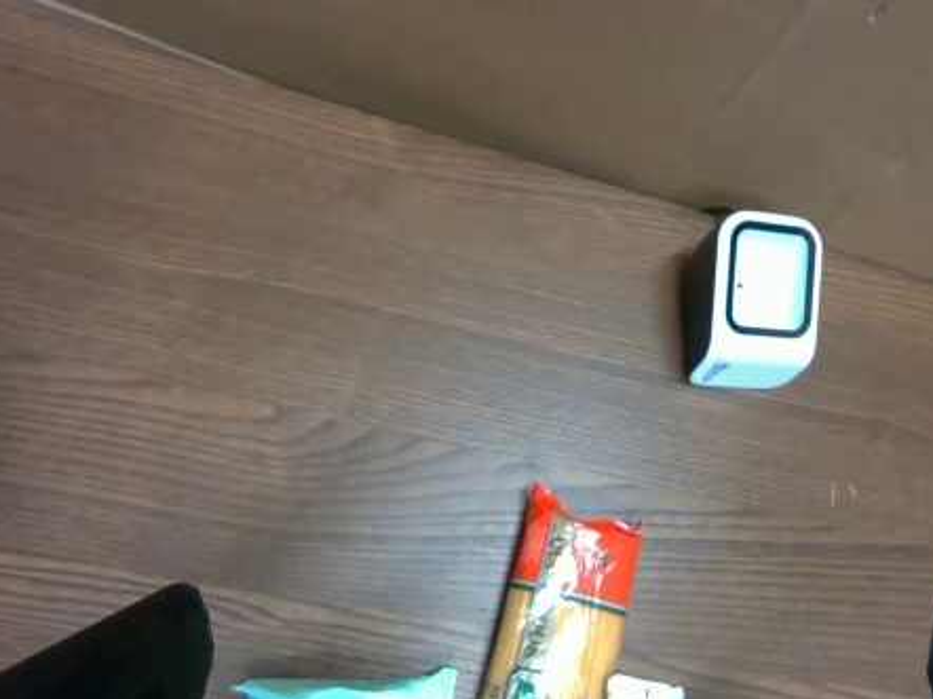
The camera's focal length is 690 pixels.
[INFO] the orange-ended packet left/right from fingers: 0.4 centimetres right
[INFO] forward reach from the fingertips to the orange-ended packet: 27.3 centimetres
